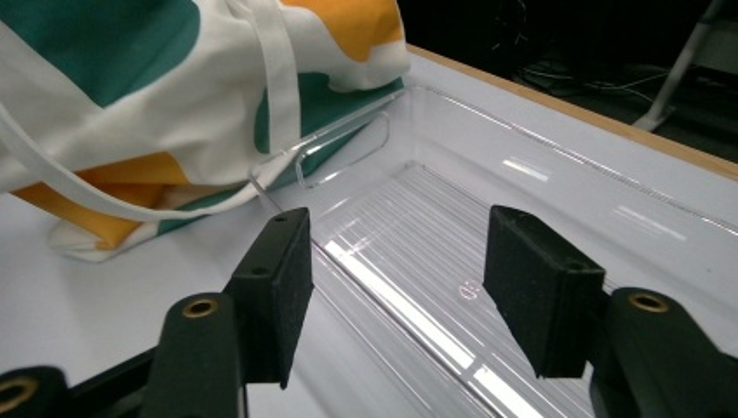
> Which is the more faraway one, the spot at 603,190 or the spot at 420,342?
The spot at 603,190
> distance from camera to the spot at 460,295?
10.2 inches
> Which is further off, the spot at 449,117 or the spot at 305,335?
The spot at 449,117
